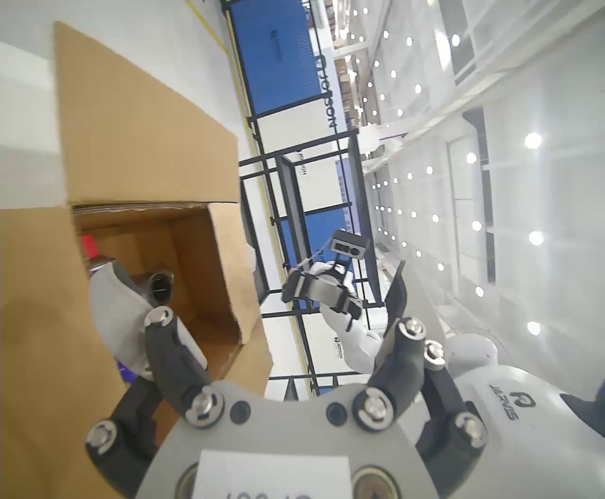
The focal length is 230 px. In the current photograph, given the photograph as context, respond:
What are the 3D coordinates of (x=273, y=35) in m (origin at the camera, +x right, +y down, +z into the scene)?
(-0.196, -2.732, 2.691)

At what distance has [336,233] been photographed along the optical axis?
0.419 m

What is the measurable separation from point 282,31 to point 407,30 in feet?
9.928

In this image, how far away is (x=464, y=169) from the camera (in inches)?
180.31

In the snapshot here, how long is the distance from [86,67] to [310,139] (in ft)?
10.454

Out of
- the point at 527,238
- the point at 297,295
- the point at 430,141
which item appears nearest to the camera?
the point at 297,295

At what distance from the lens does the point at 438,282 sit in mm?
5663

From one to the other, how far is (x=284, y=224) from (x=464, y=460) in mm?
3382

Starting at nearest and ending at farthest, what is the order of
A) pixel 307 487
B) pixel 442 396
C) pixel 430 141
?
pixel 307 487, pixel 442 396, pixel 430 141

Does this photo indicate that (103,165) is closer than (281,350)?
Yes

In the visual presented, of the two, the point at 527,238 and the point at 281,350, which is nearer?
the point at 281,350

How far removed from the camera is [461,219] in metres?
4.898

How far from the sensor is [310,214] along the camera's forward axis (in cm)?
315.9

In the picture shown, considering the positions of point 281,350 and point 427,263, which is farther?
point 427,263

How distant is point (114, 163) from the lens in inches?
6.78

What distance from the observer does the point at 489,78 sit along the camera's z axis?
3387mm

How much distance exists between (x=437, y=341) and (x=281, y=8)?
12.989 feet

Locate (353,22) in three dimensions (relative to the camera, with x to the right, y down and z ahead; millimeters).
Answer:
(1194, -4259, 3897)

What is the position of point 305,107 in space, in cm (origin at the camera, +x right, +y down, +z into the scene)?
(21.3, -188.9, 288.5)

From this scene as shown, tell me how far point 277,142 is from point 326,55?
122.4cm

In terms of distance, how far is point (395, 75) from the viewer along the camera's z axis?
4605mm

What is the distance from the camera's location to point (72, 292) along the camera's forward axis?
5.40 inches

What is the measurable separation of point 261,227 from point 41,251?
305.0cm
